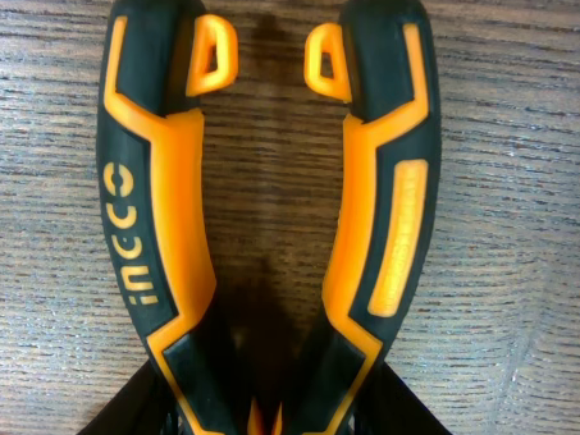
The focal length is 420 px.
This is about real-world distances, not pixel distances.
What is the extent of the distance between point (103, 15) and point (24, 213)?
4.3 cm

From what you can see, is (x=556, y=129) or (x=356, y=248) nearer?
(x=356, y=248)

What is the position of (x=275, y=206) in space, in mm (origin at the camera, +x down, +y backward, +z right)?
(-2, -86, -3)

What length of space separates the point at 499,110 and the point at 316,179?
38 mm

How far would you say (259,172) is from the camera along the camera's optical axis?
3.27 inches

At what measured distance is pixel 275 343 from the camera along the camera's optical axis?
3.78 inches

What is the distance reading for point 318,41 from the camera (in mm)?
64

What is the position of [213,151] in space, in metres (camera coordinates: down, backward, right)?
(-0.013, -0.081, -0.015)

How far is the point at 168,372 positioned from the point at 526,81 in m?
0.084

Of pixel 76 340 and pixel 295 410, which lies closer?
pixel 295 410

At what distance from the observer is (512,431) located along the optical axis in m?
0.108

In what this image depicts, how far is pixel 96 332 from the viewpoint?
9.3cm

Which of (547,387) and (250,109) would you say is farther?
(547,387)

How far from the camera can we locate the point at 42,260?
87 mm

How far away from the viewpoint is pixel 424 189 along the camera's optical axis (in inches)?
2.32

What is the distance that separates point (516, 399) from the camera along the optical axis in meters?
0.105

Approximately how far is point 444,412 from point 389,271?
6.4cm

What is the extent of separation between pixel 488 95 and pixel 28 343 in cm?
11.3

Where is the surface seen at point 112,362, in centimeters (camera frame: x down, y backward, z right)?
(3.5, -9.6, -4.3)

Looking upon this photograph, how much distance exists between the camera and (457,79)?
8.0 cm

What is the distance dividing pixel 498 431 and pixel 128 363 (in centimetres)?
9.4
